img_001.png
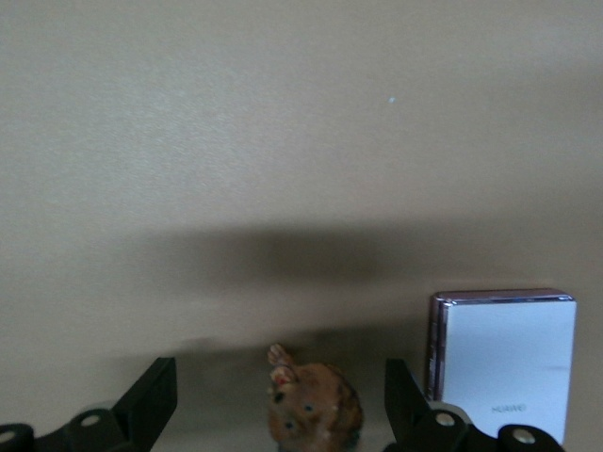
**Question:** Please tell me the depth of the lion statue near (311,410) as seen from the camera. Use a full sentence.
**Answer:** From the lens, the lion statue near (311,410) is about 14.2 centimeters away.

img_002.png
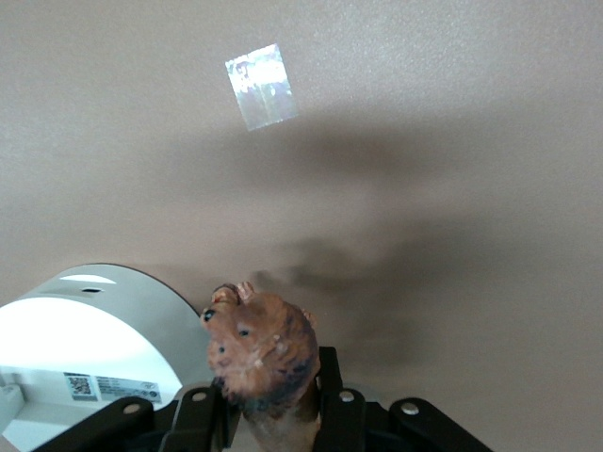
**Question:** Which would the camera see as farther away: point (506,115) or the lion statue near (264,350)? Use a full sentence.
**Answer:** Of point (506,115) and the lion statue near (264,350), the one farther from the camera is point (506,115).

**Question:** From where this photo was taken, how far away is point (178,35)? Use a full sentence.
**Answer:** From the lens, point (178,35) is about 14.9 centimeters away.

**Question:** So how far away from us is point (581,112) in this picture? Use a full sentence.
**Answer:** In camera coordinates, point (581,112) has a depth of 13.8 centimeters.

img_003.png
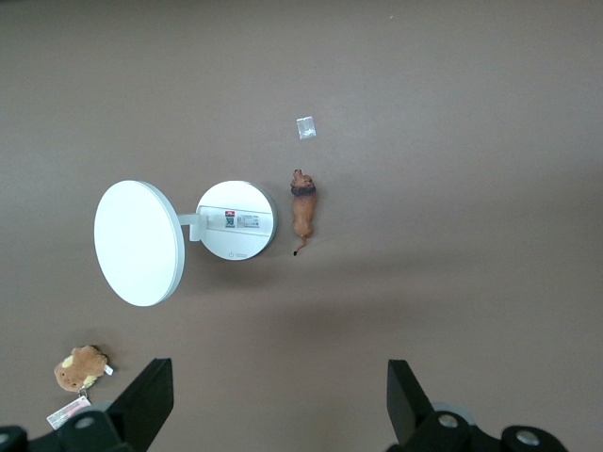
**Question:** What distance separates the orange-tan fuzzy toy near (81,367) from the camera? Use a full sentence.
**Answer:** The distance between the lens and the orange-tan fuzzy toy near (81,367) is 59.6 centimeters.

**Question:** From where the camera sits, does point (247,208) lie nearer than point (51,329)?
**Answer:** Yes

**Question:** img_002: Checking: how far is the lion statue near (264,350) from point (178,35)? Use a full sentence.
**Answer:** Point (178,35) lies at a distance from the lion statue near (264,350) of about 12.9 centimeters.

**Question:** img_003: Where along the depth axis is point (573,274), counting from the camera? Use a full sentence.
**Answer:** Point (573,274) appears at a camera distance of 52.9 centimeters.

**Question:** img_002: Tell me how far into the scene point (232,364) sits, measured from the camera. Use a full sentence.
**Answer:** Looking through the camera, point (232,364) is about 11.2 centimeters away.

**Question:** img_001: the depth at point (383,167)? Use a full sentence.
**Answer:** The range from the camera to point (383,167) is 17.8 centimeters.

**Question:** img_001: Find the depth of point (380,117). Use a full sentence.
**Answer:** The camera sees point (380,117) at a depth of 17.5 centimeters.

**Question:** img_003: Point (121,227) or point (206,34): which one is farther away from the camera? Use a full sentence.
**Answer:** Of point (121,227) and point (206,34), the more distant from the viewpoint is point (206,34).

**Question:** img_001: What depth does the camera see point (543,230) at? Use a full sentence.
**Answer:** The z-distance from the camera to point (543,230) is 19.3 centimeters.

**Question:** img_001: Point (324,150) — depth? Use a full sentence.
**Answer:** The z-distance from the camera to point (324,150) is 17.4 centimeters.

